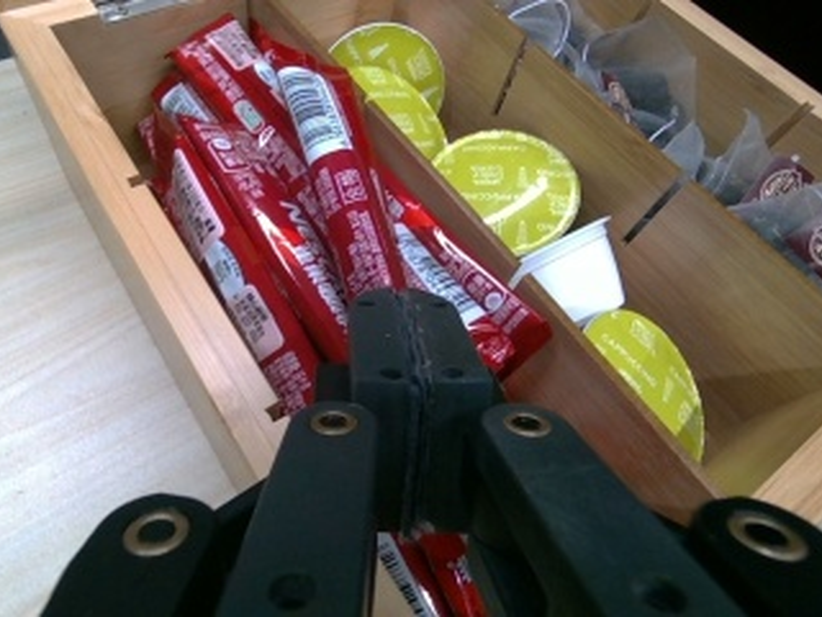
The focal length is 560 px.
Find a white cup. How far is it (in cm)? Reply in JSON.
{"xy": [571, 266], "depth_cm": 17.0}
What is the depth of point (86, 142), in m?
0.144
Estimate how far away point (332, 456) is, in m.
0.066
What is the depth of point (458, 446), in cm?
8.1
